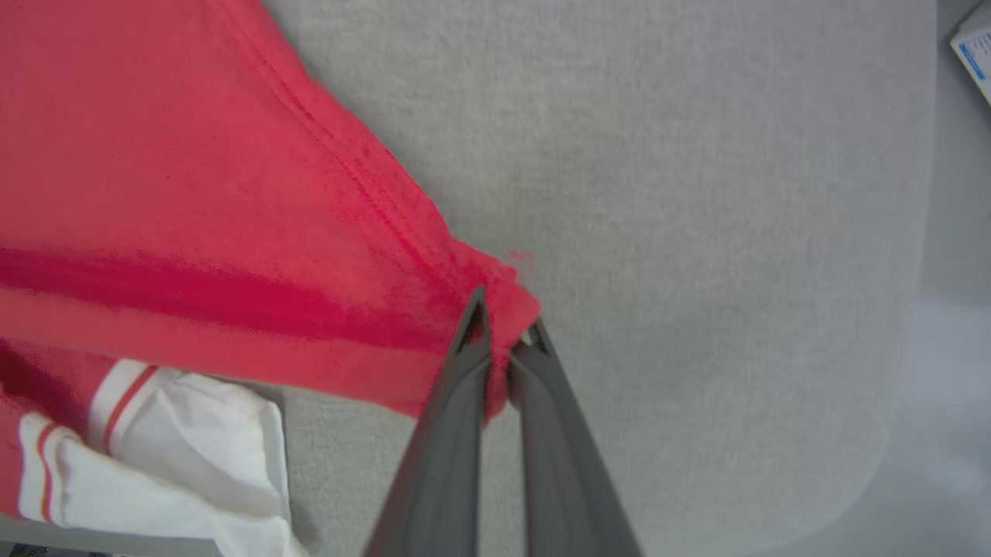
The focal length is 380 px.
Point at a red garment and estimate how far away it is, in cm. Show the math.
Pixel: (228, 246)
Opposite edges: (227, 376), (290, 48)
Apparent span = √((290 − 227)² + (376 − 48)²) = 334 px
True span ≈ 13.7 cm
Distance = focal length × true span / apparent span = 380 × 13.7 / 334 = 15.6 cm
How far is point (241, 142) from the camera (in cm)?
15.1
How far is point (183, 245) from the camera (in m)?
0.153
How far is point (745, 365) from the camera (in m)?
0.181
